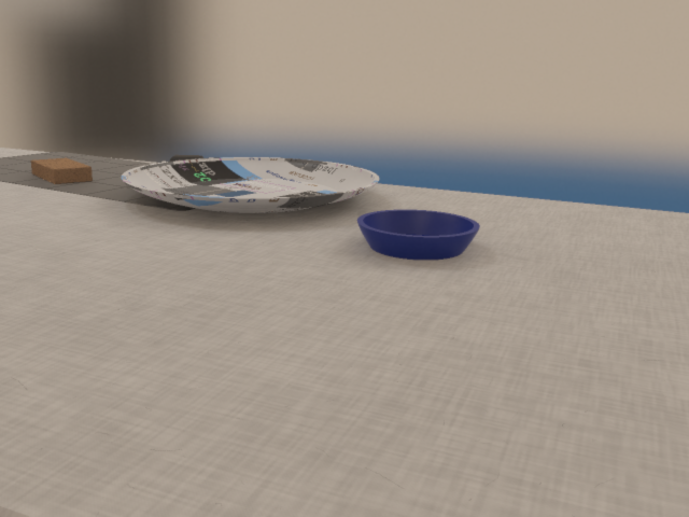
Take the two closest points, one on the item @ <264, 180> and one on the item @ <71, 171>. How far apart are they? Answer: 8 cm
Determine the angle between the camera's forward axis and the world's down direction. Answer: 74°
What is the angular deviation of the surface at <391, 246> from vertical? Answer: 30°
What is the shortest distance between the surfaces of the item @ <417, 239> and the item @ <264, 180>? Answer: 6 cm
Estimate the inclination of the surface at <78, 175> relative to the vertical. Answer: 0°
